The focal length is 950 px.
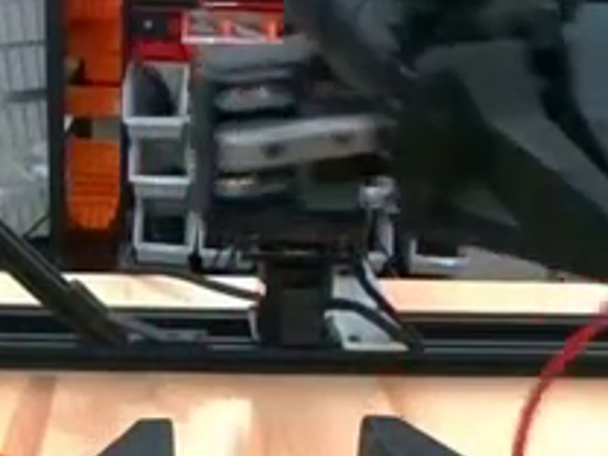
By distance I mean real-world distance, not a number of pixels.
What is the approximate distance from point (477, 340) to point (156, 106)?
69.59 inches

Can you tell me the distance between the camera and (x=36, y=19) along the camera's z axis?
2534 mm

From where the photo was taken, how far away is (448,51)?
0.262 m

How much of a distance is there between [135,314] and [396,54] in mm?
496

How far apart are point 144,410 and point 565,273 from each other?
44.2 cm

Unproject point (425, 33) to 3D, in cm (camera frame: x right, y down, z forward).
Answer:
(3.3, -5.4, 27.8)

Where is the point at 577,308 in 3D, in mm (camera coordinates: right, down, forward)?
(223, 69, 824)

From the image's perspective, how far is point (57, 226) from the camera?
2.609 m

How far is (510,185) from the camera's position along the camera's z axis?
0.252 metres

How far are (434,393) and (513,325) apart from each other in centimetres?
11.5

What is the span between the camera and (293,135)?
271 mm

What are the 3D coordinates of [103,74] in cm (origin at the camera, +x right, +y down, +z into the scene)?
(-55.3, -41.8, 255.8)

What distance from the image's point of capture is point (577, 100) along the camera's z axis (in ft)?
0.856

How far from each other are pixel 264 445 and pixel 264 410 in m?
0.047

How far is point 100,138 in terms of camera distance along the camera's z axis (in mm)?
2633

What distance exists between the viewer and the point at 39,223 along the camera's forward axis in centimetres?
275.2

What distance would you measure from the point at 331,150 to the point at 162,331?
1.468 ft

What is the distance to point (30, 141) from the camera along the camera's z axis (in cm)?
270.3
